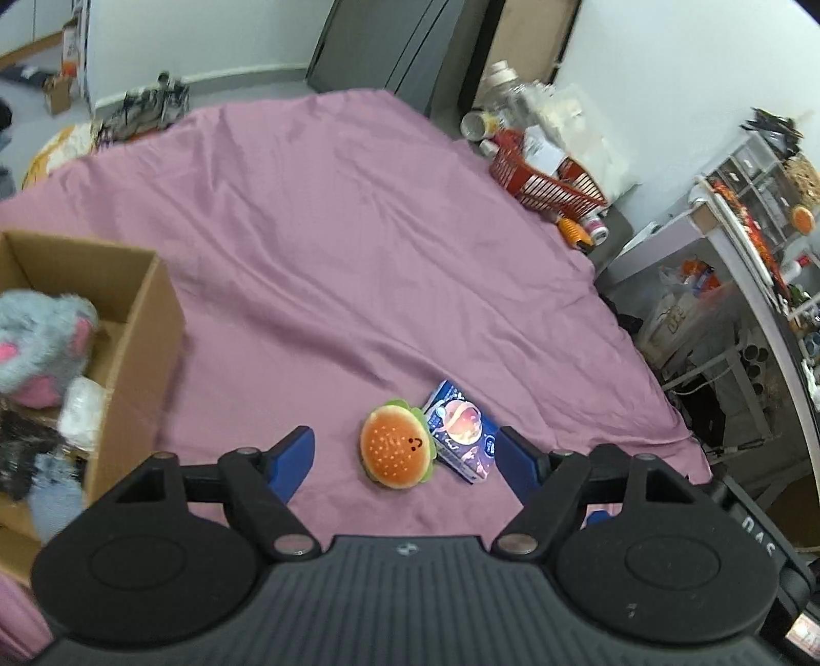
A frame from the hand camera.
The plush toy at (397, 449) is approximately 1.9 inches in width.
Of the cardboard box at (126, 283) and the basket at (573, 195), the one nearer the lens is the cardboard box.
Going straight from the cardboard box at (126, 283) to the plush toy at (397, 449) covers 8.4 inches.
